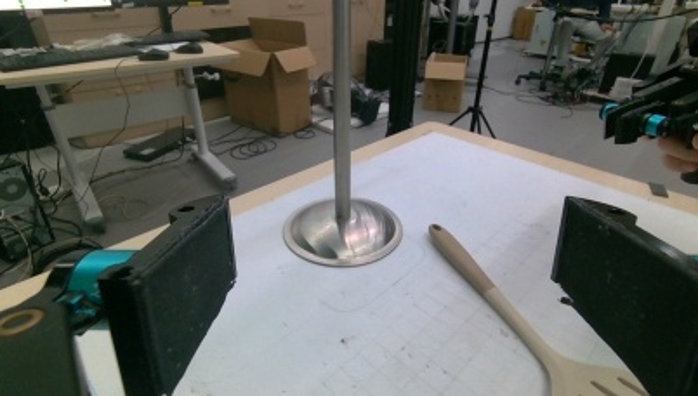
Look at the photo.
Find the distance between the spot at pixel (686, 125) and the camera. [feet]
=> The camera is 0.9 feet from the spot at pixel (686, 125).
So how far away from us is the spot at pixel (499, 283) in this picture? [feet]
=> Approximately 1.3 feet.
Report the depth value at the spot at pixel (631, 207). [feet]
=> It's about 1.7 feet away.
How far from the camera would you say the spot at pixel (434, 94) is? [feet]
=> The depth is 9.1 feet.
